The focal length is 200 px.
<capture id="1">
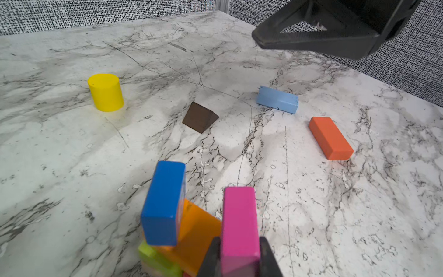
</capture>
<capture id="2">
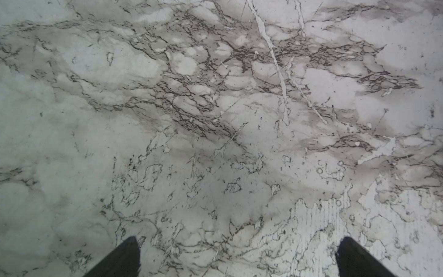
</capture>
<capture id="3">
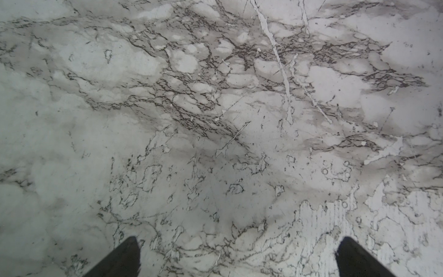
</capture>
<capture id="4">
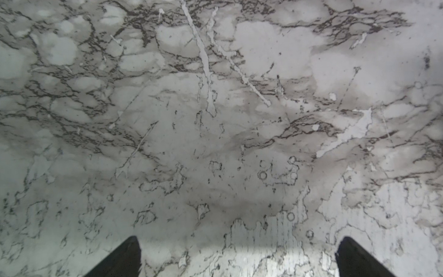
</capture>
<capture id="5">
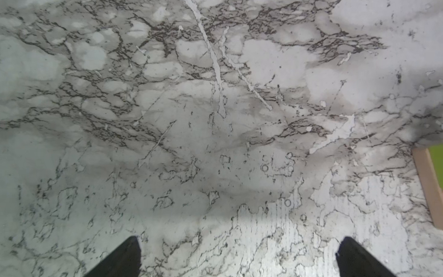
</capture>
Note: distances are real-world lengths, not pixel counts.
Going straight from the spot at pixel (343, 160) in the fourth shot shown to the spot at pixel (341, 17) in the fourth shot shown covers 0.10 meters.
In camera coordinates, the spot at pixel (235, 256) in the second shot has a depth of 0.18 meters.
